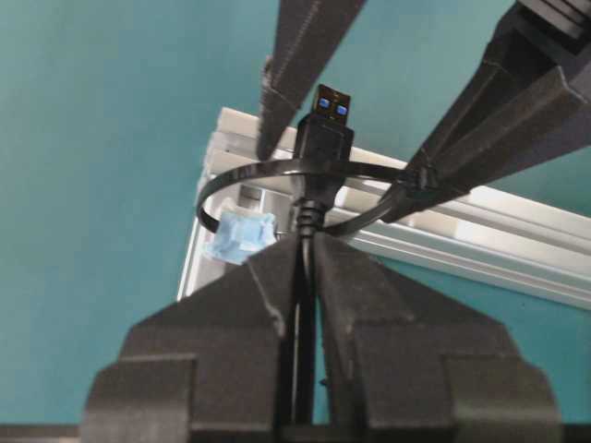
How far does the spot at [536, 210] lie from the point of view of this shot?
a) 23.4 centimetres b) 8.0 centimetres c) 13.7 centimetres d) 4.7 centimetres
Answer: a)
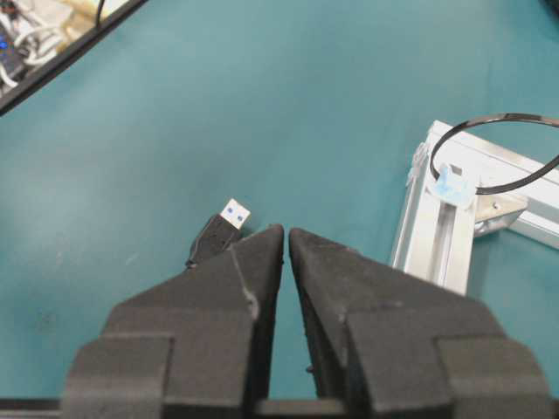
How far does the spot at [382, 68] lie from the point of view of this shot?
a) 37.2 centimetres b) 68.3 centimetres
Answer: a)
